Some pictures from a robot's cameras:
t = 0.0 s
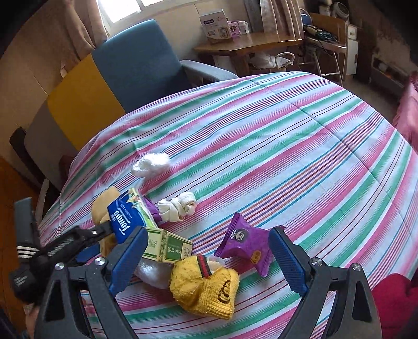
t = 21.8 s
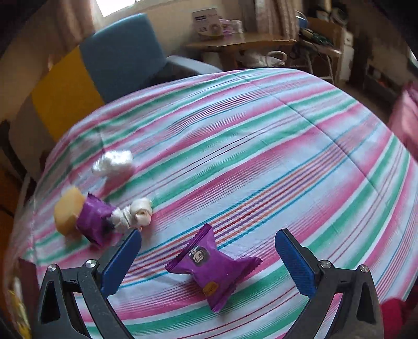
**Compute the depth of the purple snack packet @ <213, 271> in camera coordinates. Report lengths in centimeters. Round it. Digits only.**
10

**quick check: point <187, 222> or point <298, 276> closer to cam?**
point <298, 276>

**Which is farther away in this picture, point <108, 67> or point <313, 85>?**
point <108, 67>

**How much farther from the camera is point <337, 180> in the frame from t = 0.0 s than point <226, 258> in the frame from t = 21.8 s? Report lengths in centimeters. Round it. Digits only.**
6

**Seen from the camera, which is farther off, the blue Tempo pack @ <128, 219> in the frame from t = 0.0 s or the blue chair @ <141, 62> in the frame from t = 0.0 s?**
blue chair

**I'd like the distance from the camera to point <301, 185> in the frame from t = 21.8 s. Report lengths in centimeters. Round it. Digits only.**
16

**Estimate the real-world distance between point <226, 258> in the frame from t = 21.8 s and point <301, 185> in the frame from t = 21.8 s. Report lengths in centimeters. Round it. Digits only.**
12

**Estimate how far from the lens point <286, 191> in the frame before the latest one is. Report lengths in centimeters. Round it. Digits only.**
19

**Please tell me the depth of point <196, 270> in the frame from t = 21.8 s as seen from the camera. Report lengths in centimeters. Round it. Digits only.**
11

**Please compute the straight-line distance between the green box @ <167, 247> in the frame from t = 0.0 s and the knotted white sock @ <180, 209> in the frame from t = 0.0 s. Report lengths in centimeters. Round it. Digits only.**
7

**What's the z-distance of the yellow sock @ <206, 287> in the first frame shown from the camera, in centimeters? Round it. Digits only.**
12

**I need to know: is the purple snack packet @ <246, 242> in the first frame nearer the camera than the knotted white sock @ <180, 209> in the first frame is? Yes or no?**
Yes

